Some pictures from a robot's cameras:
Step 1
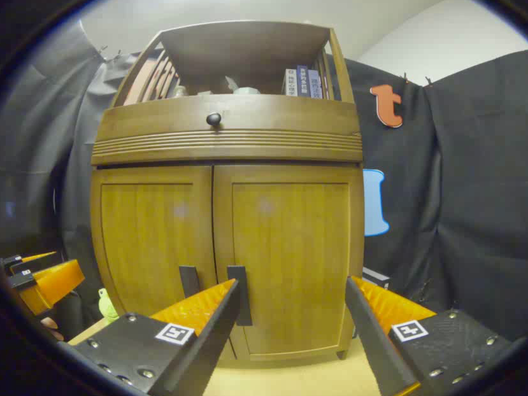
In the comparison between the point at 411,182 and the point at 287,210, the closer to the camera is the point at 287,210.
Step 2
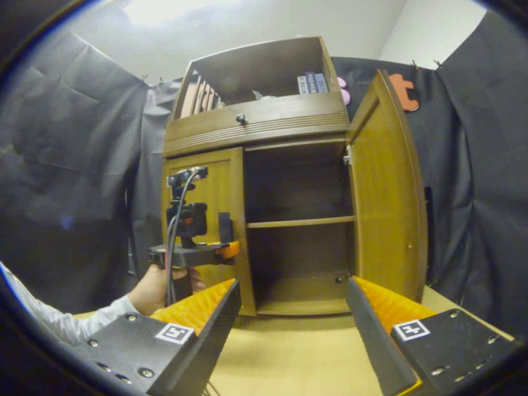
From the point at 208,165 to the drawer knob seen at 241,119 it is 16.1 centimetres.
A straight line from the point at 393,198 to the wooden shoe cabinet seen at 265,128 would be 37.5 centimetres long.
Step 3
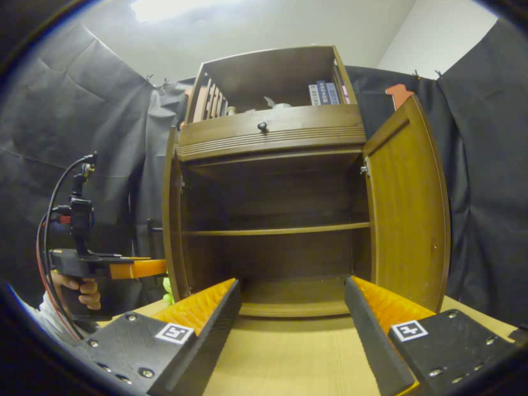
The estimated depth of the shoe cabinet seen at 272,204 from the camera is 88.3 centimetres.
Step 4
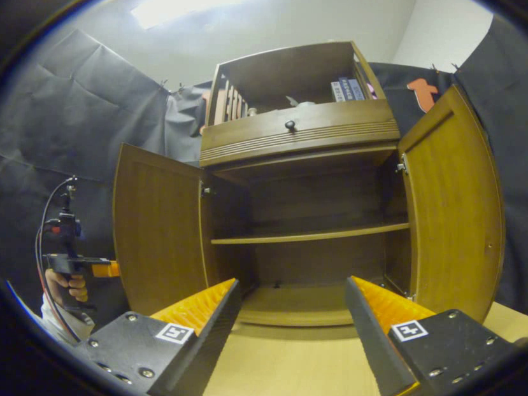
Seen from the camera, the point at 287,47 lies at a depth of 57.9 centimetres.
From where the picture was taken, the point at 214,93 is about 62.4 centimetres away.
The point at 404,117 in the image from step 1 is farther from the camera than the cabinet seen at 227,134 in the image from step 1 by 56.5 centimetres.
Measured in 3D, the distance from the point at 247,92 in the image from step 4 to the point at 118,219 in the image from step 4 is 85.2 centimetres.
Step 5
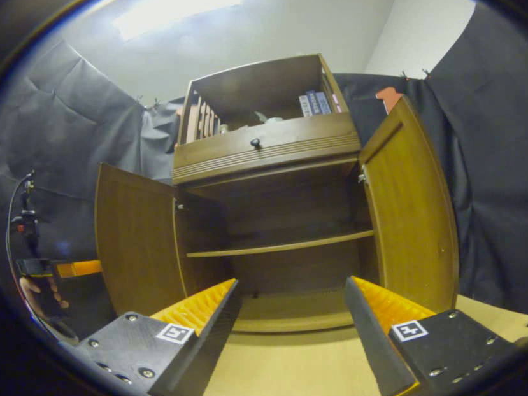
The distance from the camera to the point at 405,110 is 21.3 centimetres.
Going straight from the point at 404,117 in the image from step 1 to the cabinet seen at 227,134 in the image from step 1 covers 114.5 centimetres.
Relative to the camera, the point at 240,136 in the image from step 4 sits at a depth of 52.1 centimetres.
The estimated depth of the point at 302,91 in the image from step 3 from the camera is 88.8 centimetres.
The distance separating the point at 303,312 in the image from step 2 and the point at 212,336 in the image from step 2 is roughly 50.3 centimetres.
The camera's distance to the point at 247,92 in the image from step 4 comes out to 86.2 centimetres.
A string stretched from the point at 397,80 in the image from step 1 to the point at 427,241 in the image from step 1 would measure 124.2 centimetres.
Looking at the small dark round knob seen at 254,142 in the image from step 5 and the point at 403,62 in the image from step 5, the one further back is the point at 403,62 in the image from step 5.
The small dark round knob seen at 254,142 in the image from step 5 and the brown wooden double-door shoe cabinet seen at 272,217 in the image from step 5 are 44.3 centimetres apart.
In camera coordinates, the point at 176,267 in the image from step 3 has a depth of 40.5 centimetres.
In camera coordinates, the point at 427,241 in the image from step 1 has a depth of 93.0 centimetres.
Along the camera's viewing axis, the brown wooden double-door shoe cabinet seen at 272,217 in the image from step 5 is 87.4 centimetres out.
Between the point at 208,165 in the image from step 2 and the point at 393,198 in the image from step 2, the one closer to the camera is the point at 393,198 in the image from step 2.
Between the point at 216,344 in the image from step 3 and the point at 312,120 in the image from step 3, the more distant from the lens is the point at 312,120 in the image from step 3.
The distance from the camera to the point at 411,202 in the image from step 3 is 26.3 centimetres.
